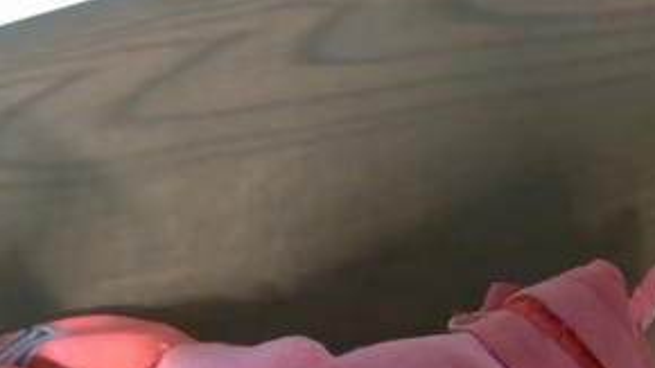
the surface at (48, 44) to the surface at (213, 48) dist (m) ... 0.134
sensor-to-surface at (188, 251) distance (m) ... 0.437
the surface at (86, 202) depth from viewpoint (m) ... 0.470
depth at the surface at (613, 25) (m) ... 0.432
the surface at (498, 256) depth value (m) ... 0.391
farther from viewpoint the surface at (437, 174) vs the surface at (213, 48) ... surface at (213, 48)
